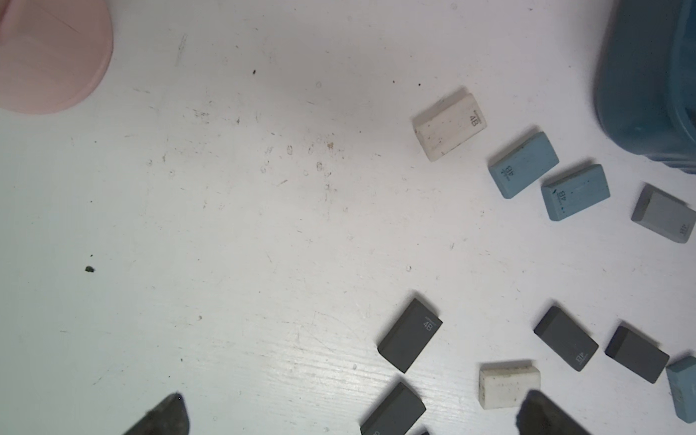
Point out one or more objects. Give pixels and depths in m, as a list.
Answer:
- pink cup [13,56]: 0.153 m

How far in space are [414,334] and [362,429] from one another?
0.246 ft

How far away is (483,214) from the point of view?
24.3 centimetres

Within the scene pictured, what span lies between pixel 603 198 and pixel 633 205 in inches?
1.41

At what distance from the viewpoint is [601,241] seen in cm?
25.4

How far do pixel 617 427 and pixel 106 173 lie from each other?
1.376 feet

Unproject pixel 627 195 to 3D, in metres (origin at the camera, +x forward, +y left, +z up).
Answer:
(0.253, -0.216, 0.016)

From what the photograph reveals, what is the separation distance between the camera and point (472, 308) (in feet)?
0.81

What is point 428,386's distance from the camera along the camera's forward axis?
24.7cm

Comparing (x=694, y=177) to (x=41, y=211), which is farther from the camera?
(x=694, y=177)

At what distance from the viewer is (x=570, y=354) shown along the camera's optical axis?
0.812 feet

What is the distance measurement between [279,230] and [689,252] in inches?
12.73

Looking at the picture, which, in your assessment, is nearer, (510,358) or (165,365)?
(165,365)

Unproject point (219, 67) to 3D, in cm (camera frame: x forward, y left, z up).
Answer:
(21.8, 8.2, 9.0)

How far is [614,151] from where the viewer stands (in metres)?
0.25

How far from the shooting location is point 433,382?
24.7cm

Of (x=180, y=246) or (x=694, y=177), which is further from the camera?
(x=694, y=177)

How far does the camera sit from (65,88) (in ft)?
0.64
